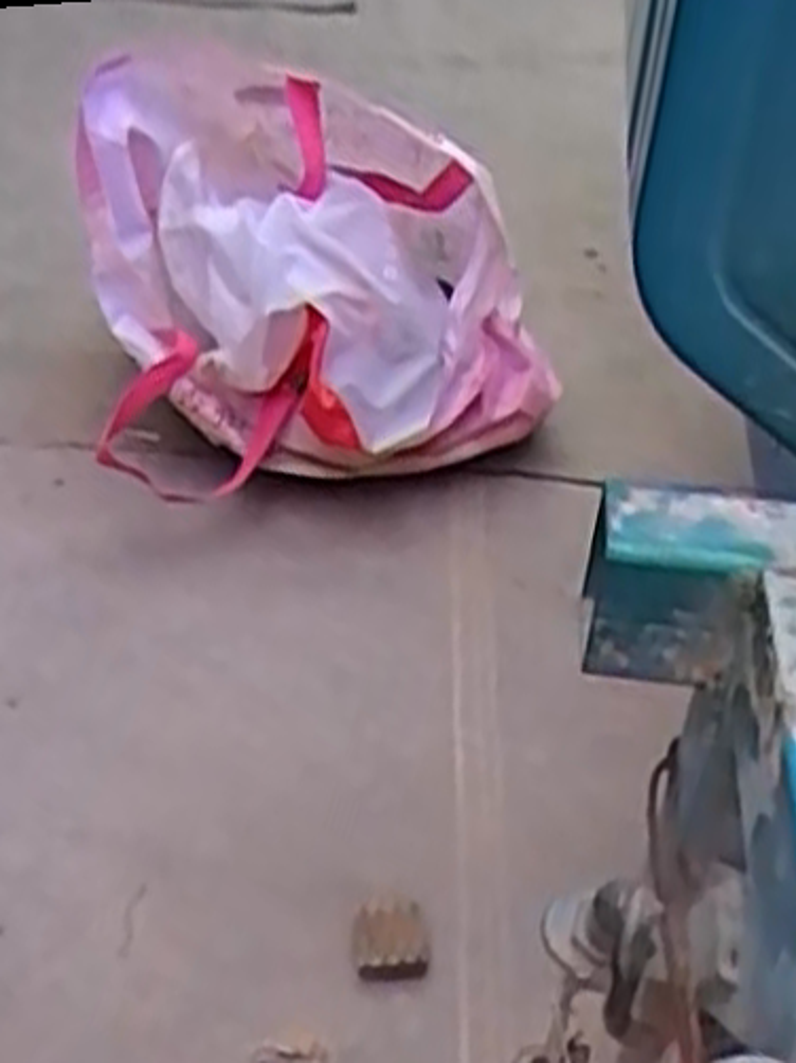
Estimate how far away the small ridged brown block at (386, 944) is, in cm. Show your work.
Edge pixels: (390, 898), (390, 980)
True size ≈ 4.6 cm
Apparent size = 980 − 898 = 82 px
Focal length ≈ 1470 px
Depth = focal length × true size / apparent size = 1470 × 4.6 / 82 = 82.5 cm
